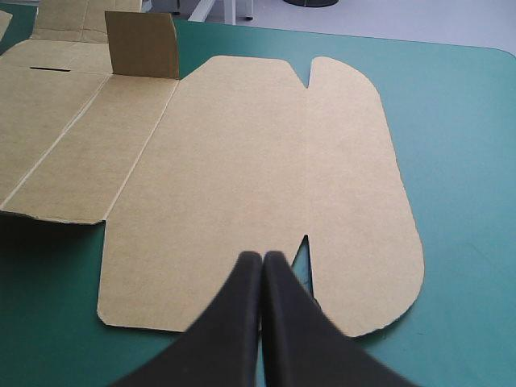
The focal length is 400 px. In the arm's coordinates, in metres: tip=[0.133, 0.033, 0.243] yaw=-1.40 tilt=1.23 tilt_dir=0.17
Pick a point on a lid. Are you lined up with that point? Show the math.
Lid: pixel (258, 161)
Going straight down, the gripper lands: below the picture
Gap right in the picture ≈ 0.003 m
Gap up in the picture ≈ 0.260 m
Picture right, in the arm's axes = (cos(yaw), sin(yaw)) = (cos(-1.40), sin(-1.40)) = (0.170, -0.985)
Picture up, in the arm's axes = (-sin(yaw), cos(yaw)) = (0.985, 0.170)
Move = gap right * picture right + gap up * picture up = 0.003 * (0.170, -0.985) + 0.260 * (0.985, 0.170) = (0.257, 0.041) m
New position = tip + move = (0.133, 0.033) + (0.257, 0.041) = (0.390, 0.074) m
Length of the move = sqrt(0.257^2 + 0.041^2) = 0.260 m
Lined up (within 0.02 m)? 0.260 >= 0.02, so no
